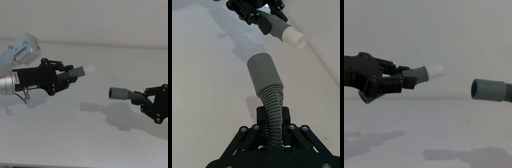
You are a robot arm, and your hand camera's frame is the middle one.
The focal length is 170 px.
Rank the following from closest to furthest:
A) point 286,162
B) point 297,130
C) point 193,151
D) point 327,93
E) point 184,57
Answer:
point 286,162 < point 297,130 < point 193,151 < point 184,57 < point 327,93

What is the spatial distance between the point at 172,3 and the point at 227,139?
43.2cm

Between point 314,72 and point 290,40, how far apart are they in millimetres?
327

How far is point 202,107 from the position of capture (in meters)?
0.31

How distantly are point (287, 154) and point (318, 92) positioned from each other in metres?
0.39

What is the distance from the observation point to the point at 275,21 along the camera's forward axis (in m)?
0.25

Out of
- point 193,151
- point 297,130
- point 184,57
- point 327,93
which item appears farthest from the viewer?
point 327,93

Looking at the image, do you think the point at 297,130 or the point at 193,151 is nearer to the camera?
the point at 297,130

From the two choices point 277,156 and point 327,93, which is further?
point 327,93

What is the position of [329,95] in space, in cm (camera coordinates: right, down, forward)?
(21.2, 3.2, 48.2)

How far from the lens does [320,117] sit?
41.1 centimetres

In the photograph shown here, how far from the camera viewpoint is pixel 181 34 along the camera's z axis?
1.396ft

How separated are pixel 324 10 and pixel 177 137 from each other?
61.4 centimetres

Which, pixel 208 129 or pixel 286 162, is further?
pixel 208 129

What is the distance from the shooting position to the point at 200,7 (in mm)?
531

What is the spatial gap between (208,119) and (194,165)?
80 mm

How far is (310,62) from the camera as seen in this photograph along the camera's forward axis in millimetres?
562

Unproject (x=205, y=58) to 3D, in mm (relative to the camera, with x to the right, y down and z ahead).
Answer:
(-113, -57, 394)

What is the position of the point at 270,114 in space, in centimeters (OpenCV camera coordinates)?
(1.4, 2.9, 16.0)

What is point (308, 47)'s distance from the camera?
621 mm

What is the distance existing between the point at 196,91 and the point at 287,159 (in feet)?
0.84

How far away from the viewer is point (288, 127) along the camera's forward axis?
0.487ft

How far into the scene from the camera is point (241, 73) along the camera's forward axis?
0.40 metres
